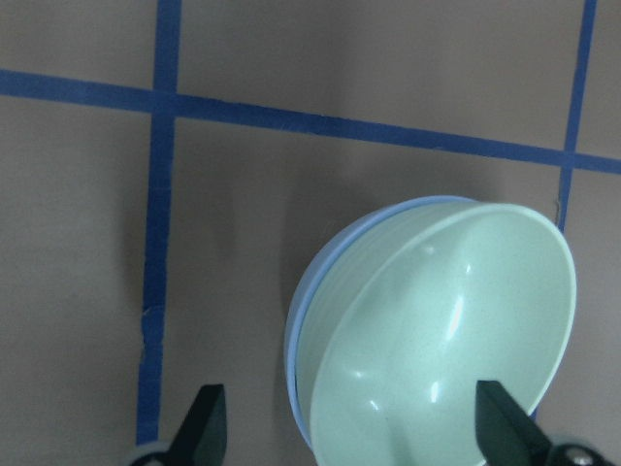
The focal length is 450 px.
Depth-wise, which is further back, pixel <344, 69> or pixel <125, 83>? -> Pixel <344, 69>
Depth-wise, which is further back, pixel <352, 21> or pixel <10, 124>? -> Pixel <352, 21>
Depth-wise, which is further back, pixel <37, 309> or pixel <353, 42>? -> Pixel <353, 42>
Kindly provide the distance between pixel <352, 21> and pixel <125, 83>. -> 11.1 cm
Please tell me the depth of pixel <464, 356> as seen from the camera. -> 24.1 cm
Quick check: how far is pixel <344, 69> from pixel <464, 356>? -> 16.2 cm
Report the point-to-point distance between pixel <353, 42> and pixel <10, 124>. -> 15.7 cm
